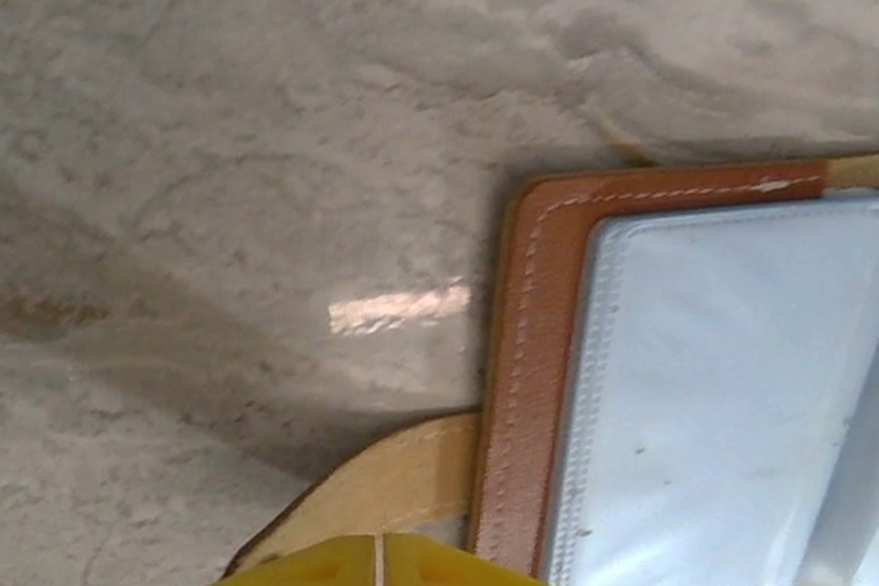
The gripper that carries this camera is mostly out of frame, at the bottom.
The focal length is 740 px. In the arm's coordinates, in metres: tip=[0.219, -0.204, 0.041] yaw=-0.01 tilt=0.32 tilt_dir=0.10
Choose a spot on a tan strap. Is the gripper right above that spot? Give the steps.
Tan strap: at (388, 475)
Where the gripper would land: (319, 442)
Error right in the picture ≈ 0.011 m
Error up in the picture ≈ -0.007 m
Picture right, in the arm's axes = (cos(yaw), sin(yaw)) = (cos(-0.01), sin(-0.01)) = (1.000, -0.010)
Picture up, in the arm's axes = (-sin(yaw), cos(yaw)) = (0.010, 1.000)
Move = error right × picture right + error up × picture up = 0.011 × (1.000, -0.010) + (-0.007) × (0.010, 1.000) = (0.011, -0.007) m
Target = tip + move = (0.219, -0.204) + (0.011, -0.007) = (0.230, -0.211) m
Length of the move = √(0.011² + (-0.007)²) = 0.013 m
Lined up (within 0.02 m)? 0.013 < 0.02, so yes
